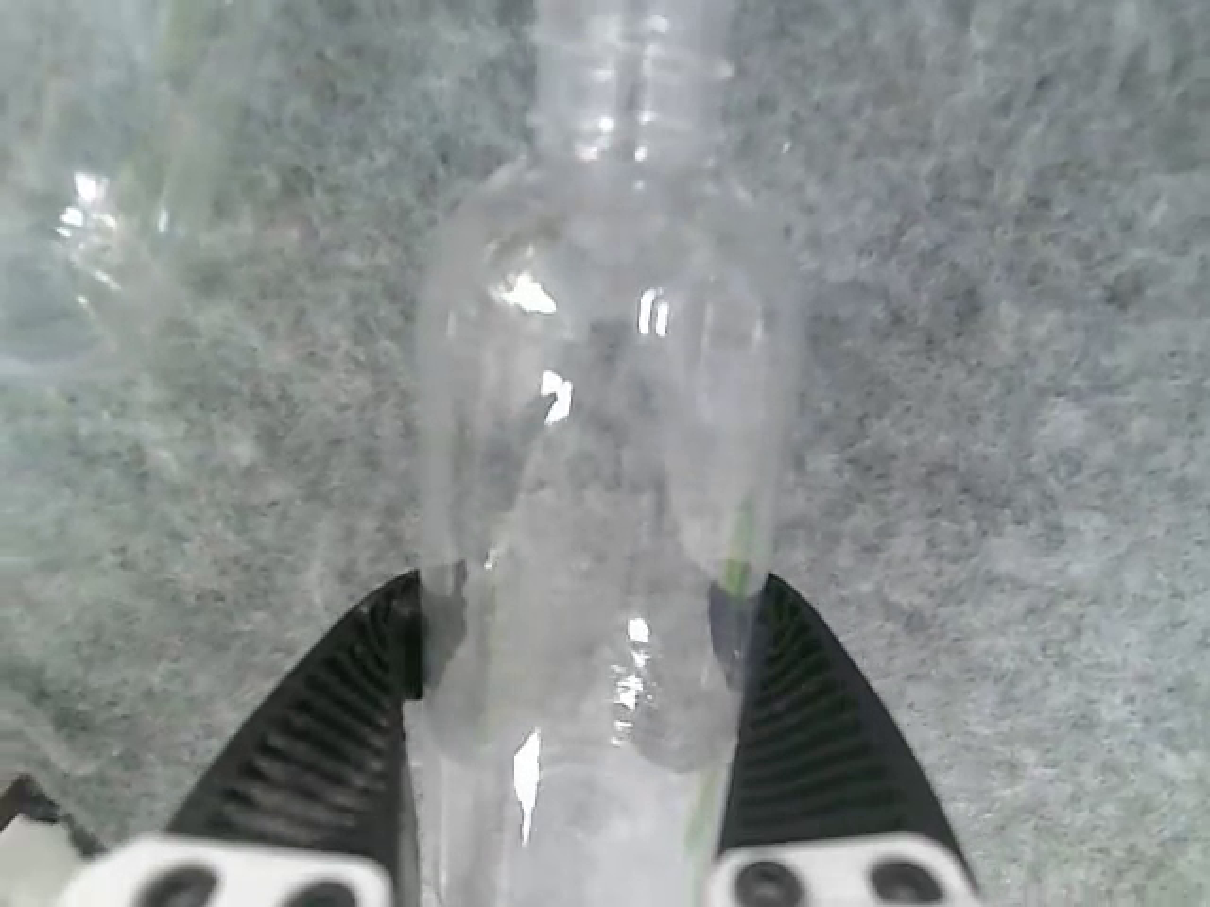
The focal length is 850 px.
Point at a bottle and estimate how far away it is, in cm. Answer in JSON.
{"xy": [611, 303], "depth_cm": 11.6}
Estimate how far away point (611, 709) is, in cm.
13.7
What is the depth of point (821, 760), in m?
0.092
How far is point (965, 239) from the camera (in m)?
0.123
